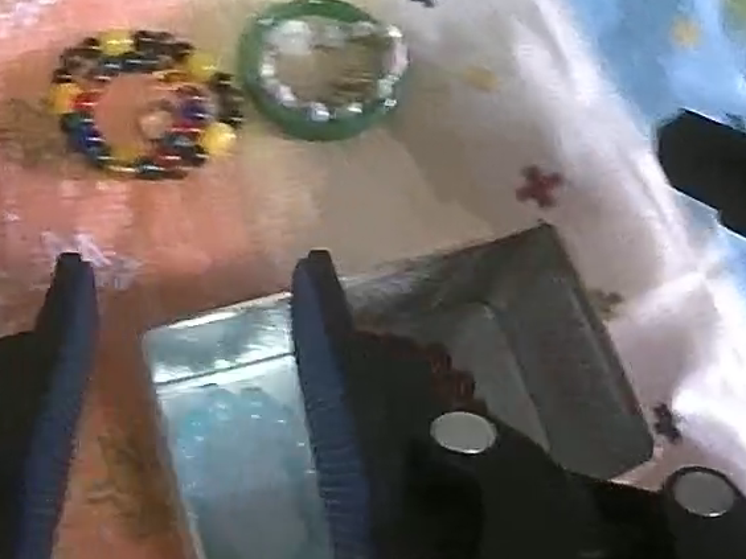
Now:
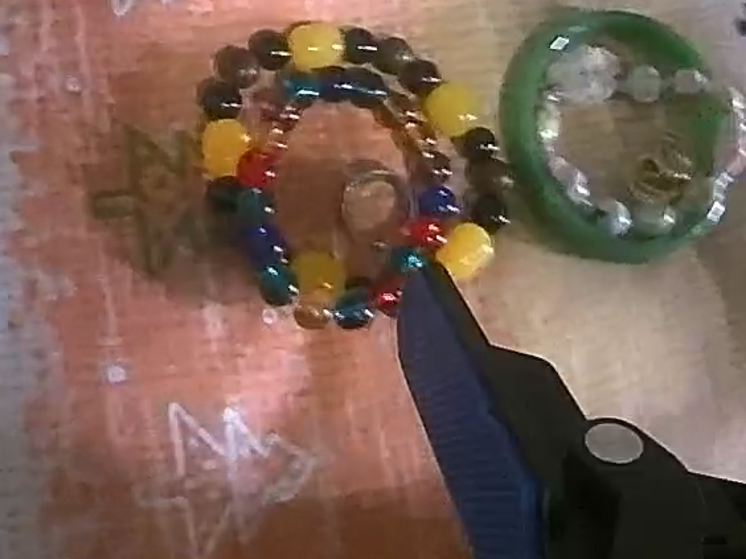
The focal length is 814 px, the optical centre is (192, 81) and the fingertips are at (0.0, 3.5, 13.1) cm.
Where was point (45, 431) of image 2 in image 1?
out of view
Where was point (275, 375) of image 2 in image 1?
[108, 217]
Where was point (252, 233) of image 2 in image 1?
[87, 143]
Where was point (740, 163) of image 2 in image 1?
[399, 68]
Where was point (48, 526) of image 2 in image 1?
out of view
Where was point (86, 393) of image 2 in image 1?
out of view
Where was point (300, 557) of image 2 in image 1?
[136, 321]
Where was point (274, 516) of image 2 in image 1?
[117, 298]
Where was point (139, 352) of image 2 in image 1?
[25, 206]
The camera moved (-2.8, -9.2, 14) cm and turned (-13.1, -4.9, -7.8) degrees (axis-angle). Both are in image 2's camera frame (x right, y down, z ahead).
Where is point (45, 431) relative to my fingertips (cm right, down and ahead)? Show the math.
In image 1: out of view, so can't triangulate
Estimated depth ~ 16.9 cm
Right of the camera ~ -3.3 cm
Down from the camera ~ 7.9 cm
From the fingertips = (right, down, depth) - fingertips = (-3.3, 7.9, 16.9) - (0.0, 3.5, 13.1) = (-3.3, 4.4, 3.8) cm
Between the fingers? no
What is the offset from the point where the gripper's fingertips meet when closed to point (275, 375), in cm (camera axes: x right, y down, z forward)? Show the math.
In image 1: (108, 217)
Lens distortion: large, but it has little effect on this depth
Without the rotation = (108, 217) rotated by (13.1, 4.9, 7.8) degrees = (174, 22)
Shift in y = 22 - 375 = -353 px
Pixels from centre = 22 - 81 = -59 px
Depth = (focal length * move down - pixels from centre * move ahead) / shift = (814 * (-9.2) - (-59) * 14) / (-353) = (-7488.8 - (-826)) / (-353) = -6662.8 / (-353) = 18.9 cm
Right of the camera ~ 2.0 cm
Down from the camera ~ 7.2 cm
From the fingertips = (right, down, depth) - fingertips = (2.0, 7.2, 18.9) - (0.0, 3.5, 13.1) = (2.0, 3.7, 5.8) cm
Between the fingers? no
